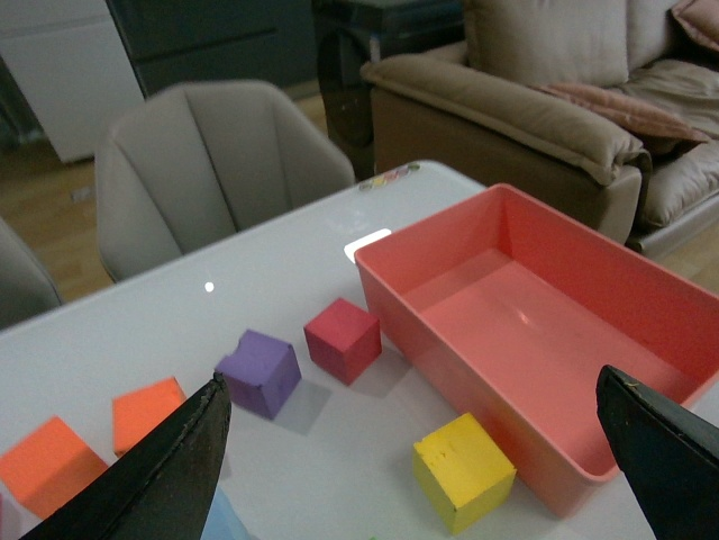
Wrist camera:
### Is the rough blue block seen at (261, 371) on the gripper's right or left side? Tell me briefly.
The rough blue block seen at (261, 371)? left.

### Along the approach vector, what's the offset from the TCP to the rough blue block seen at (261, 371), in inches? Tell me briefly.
Approx. 10.3 in.

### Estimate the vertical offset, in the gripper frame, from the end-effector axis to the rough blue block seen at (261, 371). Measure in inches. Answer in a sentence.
Go 9.2 in down.

